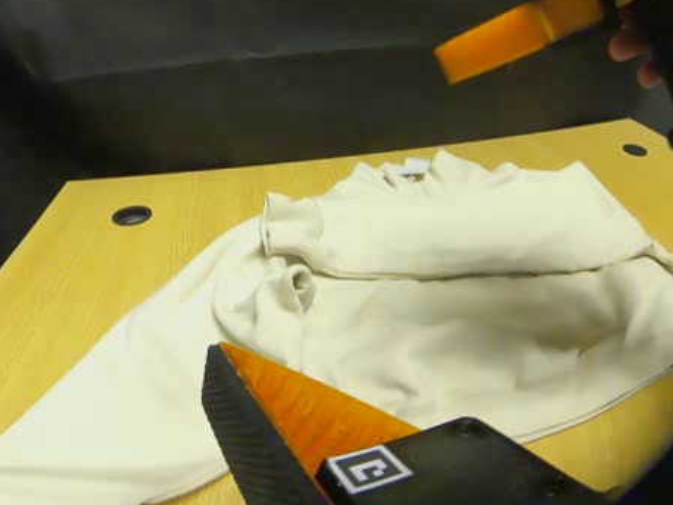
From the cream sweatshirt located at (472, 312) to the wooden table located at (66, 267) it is 16.2 inches.
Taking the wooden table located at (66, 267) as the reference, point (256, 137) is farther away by 10.2 inches.
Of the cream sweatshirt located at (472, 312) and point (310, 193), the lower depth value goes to the cream sweatshirt located at (472, 312).
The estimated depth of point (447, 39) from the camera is 26.6 inches.
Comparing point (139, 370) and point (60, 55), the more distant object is point (60, 55).
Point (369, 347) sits 14.4 inches from the camera.
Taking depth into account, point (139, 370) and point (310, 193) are 14.5 inches apart.
